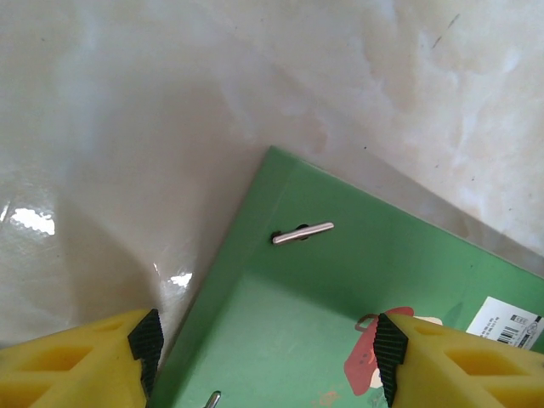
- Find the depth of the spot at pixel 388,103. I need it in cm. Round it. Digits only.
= 10
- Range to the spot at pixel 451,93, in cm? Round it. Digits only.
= 10
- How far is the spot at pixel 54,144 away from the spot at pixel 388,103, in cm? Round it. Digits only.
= 9
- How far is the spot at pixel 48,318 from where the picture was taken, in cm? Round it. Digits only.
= 9
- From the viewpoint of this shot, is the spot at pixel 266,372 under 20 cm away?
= Yes
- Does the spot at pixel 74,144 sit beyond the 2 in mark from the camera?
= Yes
